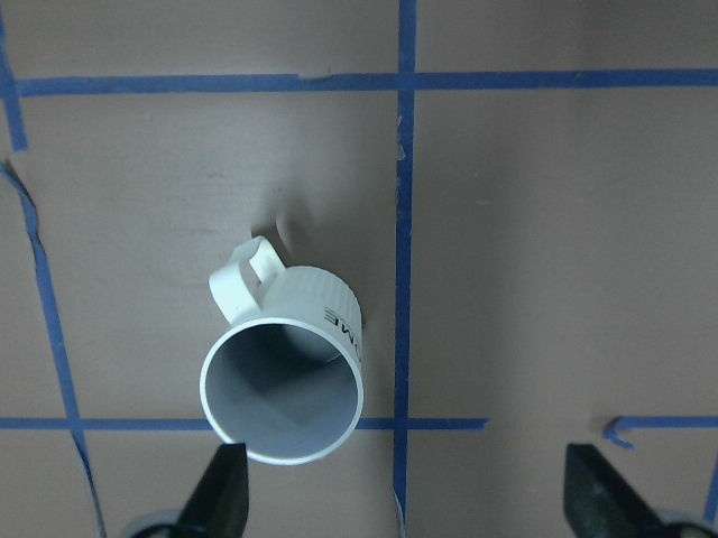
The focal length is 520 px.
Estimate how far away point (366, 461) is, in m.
0.379
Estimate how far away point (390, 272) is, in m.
0.333
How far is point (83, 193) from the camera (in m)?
0.320
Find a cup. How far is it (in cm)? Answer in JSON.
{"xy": [275, 402], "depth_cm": 30.9}
